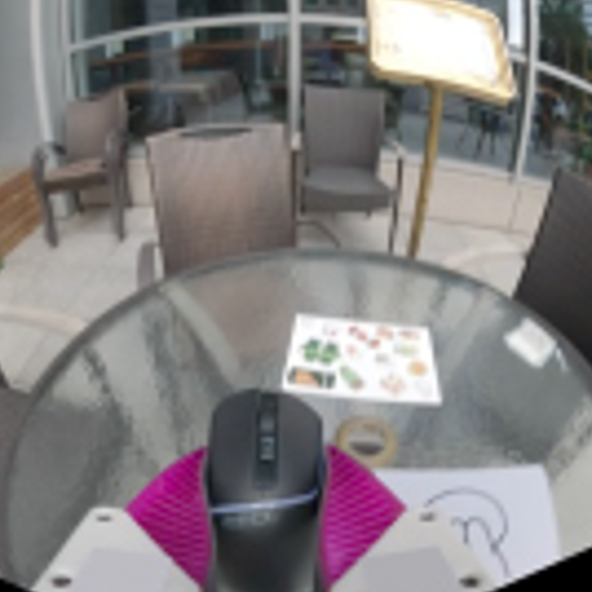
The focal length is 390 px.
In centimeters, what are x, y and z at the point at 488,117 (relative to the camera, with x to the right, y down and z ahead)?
(153.0, -138.8, 250.4)

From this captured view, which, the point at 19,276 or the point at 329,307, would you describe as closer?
the point at 329,307

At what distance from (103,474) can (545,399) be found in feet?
2.020

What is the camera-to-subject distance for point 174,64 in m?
2.473

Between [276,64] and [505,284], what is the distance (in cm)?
217.8

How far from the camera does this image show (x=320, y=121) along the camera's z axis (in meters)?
2.285

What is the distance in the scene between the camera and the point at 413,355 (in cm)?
55.8

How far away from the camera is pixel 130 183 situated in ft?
9.261

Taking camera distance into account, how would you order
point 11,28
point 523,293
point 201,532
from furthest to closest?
point 11,28 → point 523,293 → point 201,532

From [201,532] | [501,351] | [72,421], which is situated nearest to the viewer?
[201,532]

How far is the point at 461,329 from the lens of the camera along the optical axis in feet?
2.005

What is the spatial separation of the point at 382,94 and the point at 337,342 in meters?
2.154

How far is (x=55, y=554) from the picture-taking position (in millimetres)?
273

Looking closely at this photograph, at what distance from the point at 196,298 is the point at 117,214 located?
1.993 meters

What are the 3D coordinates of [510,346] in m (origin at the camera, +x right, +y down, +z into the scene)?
(0.365, 0.083, 0.578)

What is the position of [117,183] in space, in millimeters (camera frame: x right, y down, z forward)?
(-1114, -721, 2181)

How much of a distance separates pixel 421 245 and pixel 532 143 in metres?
1.397

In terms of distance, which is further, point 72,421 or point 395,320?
point 395,320

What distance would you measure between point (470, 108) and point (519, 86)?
0.482m

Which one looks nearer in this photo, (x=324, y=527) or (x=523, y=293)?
(x=324, y=527)

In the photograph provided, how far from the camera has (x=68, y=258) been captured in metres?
2.234

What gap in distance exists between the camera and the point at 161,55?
242.6 cm

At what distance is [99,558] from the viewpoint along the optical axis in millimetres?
69
